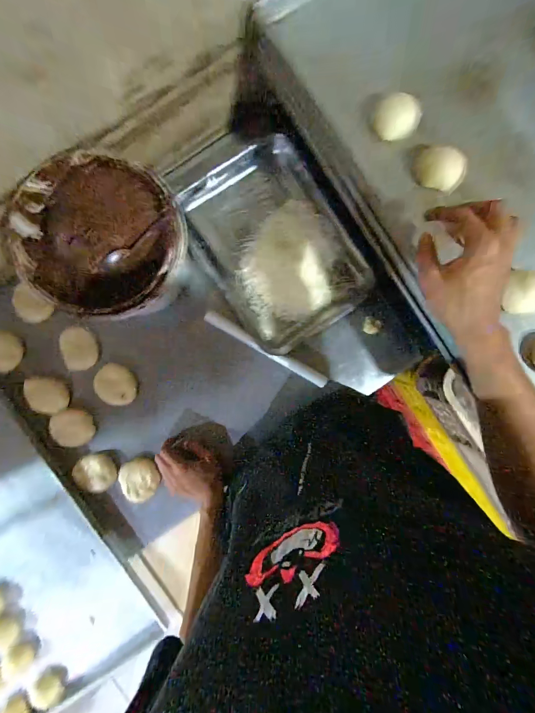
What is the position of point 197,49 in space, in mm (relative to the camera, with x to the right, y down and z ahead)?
(-94, -409, 426)

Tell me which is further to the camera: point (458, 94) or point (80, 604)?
point (80, 604)

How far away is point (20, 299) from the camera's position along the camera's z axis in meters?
0.568

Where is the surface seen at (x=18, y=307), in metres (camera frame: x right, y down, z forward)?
(-0.446, -0.088, 0.574)

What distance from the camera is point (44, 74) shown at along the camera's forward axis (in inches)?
19.94

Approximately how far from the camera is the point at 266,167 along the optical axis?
1.940 ft

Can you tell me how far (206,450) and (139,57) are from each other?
56.1cm

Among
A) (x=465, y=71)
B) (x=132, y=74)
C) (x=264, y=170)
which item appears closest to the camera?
(x=132, y=74)

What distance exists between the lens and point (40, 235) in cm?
48.8

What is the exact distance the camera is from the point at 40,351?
0.588 m

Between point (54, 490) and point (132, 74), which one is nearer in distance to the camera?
point (132, 74)

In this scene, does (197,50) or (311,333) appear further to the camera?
(311,333)

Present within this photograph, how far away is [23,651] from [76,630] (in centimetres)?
9.5

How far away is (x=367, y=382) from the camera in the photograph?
0.623m

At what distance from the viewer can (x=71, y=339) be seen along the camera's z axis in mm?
591

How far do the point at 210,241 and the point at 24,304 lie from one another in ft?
1.145

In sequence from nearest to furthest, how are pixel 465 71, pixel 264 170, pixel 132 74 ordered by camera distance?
pixel 132 74
pixel 465 71
pixel 264 170

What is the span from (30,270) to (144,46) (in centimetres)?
32.5

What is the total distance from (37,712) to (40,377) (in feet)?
2.148

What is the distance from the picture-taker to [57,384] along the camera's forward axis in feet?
1.977

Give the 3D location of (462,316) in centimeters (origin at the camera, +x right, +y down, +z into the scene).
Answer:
(19.3, -4.0, 31.7)

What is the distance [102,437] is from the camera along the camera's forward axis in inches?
23.62

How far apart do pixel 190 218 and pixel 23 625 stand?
2.738ft
